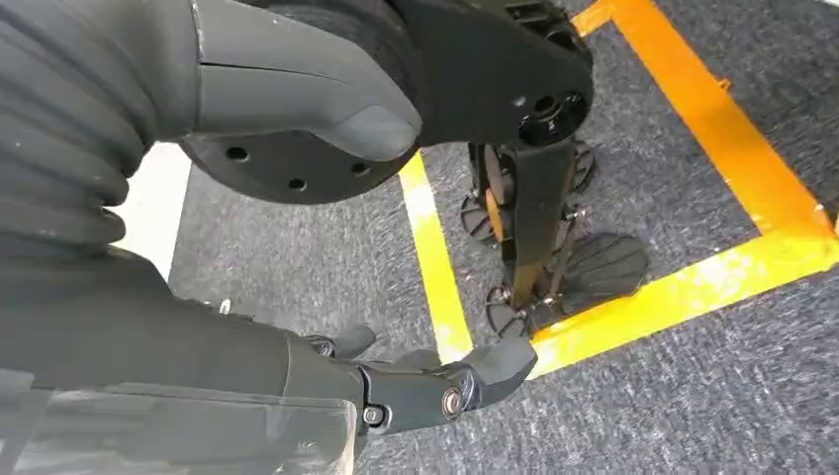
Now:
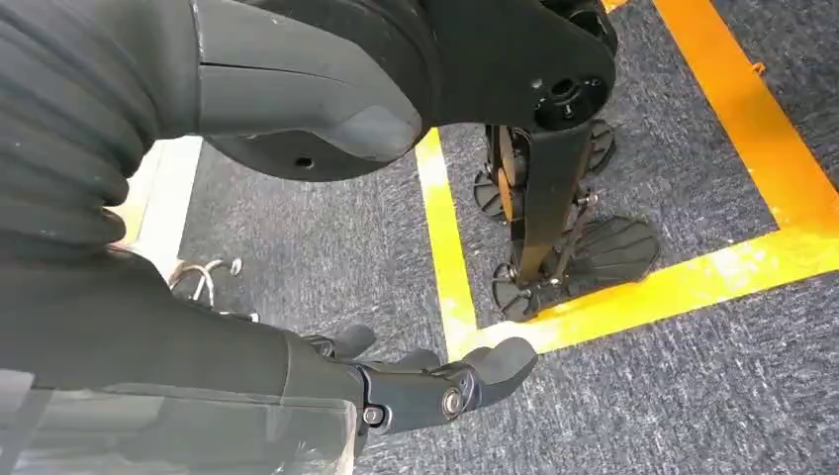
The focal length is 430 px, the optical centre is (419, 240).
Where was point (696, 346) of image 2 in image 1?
[694, 357]
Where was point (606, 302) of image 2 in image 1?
[601, 318]
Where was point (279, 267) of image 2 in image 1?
[269, 305]
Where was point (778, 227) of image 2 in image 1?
[760, 233]
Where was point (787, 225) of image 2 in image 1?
[768, 230]
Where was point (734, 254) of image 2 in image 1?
[721, 262]
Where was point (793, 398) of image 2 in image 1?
[796, 402]
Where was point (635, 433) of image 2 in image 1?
[643, 451]
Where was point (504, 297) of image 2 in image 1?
[499, 320]
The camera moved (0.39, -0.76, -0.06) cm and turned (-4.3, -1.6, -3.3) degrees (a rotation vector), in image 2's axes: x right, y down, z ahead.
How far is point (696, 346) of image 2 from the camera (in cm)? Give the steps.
Match in image 1: (694, 357)
Lens distortion: small
Corrected for the turn = (694, 357) rotated by (4.3, 1.6, 3.3) degrees = (699, 341)
Disparity in y = 341 − 346 = -5 px, too small to triangulate
Estimated depth ≈ 54.1 cm
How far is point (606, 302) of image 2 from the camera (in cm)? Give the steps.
Match in image 1: (601, 318)
Lens distortion: small
Corrected for the turn = (601, 318) rotated by (4.3, 1.6, 3.3) degrees = (609, 296)
Disparity in y = 296 − 302 = -6 px, too small to triangulate
Estimated depth ≈ 62.3 cm
